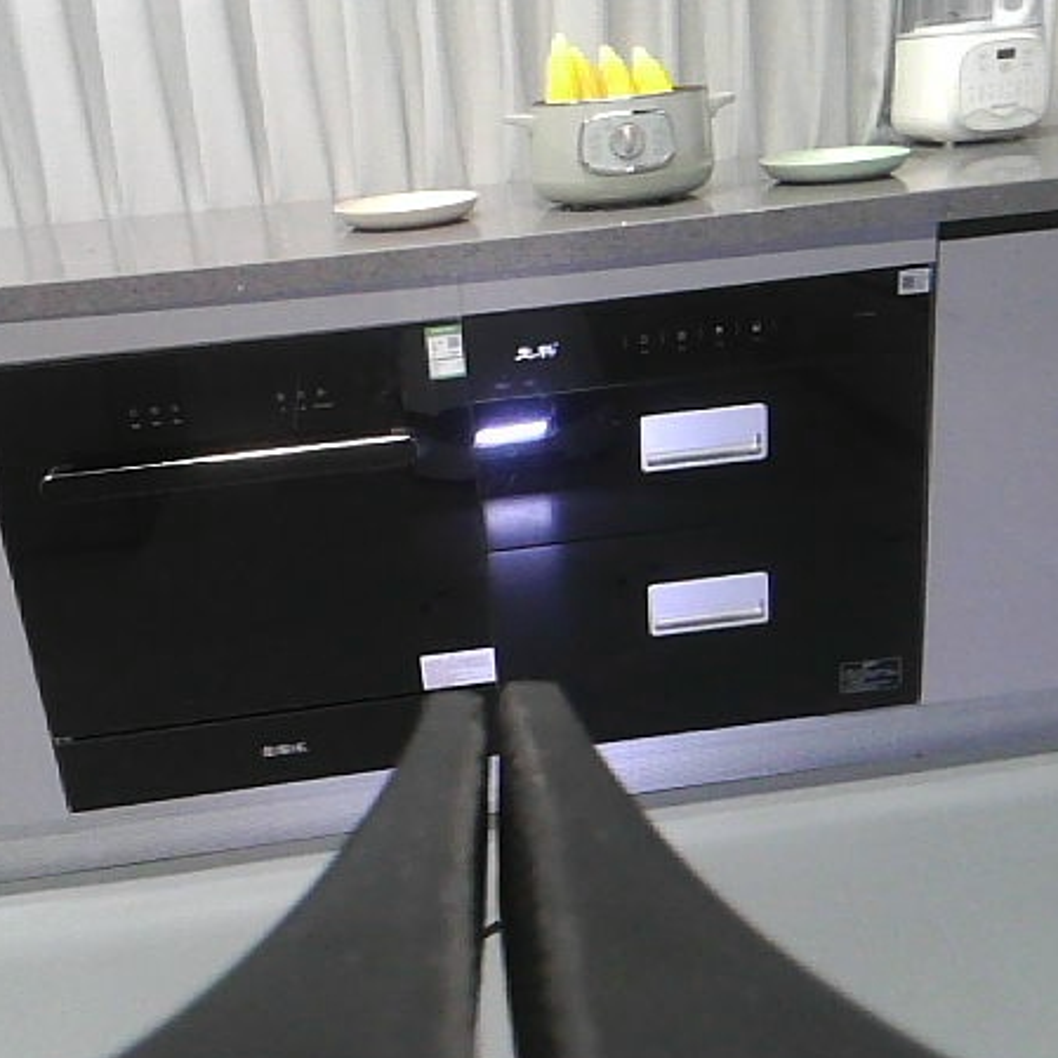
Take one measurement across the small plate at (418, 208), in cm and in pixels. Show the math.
True size ≈ 17.2 cm
Edges: (338, 215), (472, 204)
Size in pixels = √((472 − 338)² + (215 − 204)²) = 134 px
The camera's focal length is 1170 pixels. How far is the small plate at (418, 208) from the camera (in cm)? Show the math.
Depth = focal length × true size / size in pixels = 1170 × 17.2 / 134 = 150.2 cm
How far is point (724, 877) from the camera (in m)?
1.503
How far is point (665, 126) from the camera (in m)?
1.449
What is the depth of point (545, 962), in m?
0.079
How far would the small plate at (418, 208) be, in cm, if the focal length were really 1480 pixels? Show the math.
Depth = focal length × true size / size in pixels = 1480 × 17.2 / 134 = 190.0 cm
